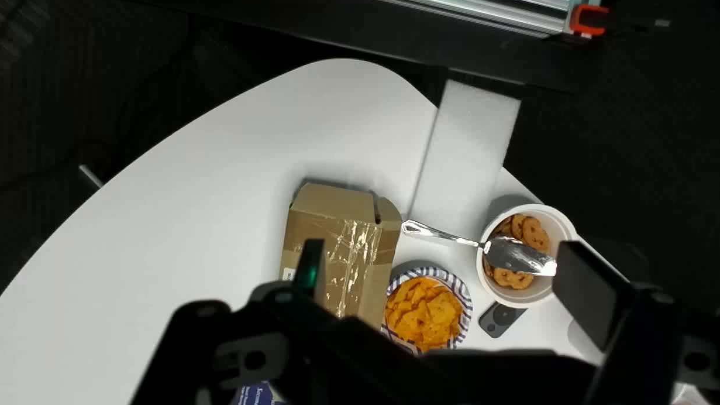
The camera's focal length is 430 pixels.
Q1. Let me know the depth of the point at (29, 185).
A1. about 1.32m

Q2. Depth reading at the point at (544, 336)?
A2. about 0.70m

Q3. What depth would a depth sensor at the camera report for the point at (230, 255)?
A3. about 0.61m

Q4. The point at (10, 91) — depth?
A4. about 1.26m

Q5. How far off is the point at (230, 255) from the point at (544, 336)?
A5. about 0.52m

